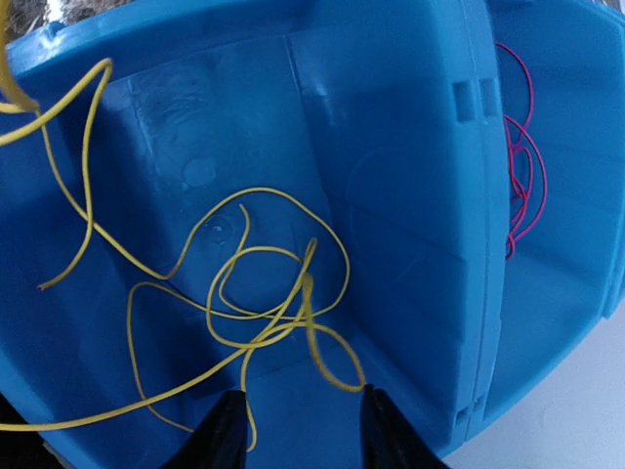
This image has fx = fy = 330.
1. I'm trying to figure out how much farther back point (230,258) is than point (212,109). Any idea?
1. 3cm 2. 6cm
1
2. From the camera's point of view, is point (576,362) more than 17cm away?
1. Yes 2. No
1
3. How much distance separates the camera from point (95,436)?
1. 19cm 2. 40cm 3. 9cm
3
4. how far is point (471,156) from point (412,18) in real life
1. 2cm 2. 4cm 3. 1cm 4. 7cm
2
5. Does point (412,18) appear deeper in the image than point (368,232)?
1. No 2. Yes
1
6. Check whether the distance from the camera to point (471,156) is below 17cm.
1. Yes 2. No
1
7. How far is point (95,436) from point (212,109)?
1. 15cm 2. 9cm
1
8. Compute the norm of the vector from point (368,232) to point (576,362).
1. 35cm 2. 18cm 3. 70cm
1
